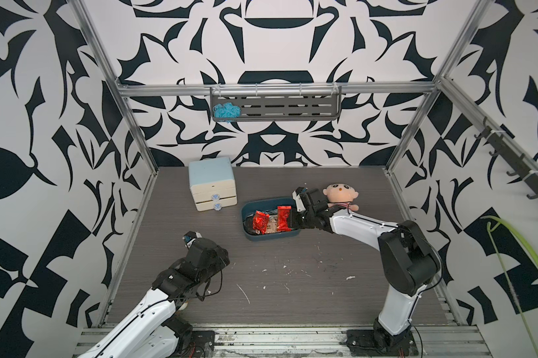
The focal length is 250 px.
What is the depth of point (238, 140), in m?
1.141
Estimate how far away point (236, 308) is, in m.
0.825
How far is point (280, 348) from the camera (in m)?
0.750
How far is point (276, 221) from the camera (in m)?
0.974
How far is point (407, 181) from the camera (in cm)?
114.0
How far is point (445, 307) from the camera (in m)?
0.842
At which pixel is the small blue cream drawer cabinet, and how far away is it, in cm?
(212, 183), 96.7 cm
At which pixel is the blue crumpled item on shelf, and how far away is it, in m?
(228, 111), 0.920 m
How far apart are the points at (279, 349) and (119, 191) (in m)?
0.816
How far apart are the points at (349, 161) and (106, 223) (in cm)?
109.7
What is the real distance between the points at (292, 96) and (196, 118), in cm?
40.7
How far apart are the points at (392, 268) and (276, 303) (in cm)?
44.2
